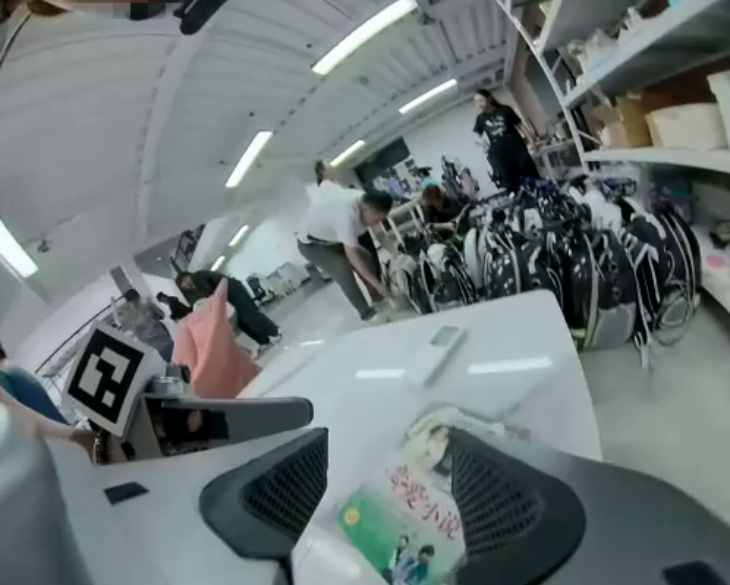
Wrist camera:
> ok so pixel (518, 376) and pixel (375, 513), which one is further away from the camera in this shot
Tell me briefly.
Probably pixel (518, 376).
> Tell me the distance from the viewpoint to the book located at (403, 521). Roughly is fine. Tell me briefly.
Roughly 15 cm.
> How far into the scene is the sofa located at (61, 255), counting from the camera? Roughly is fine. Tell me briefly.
I can't see the sofa here.
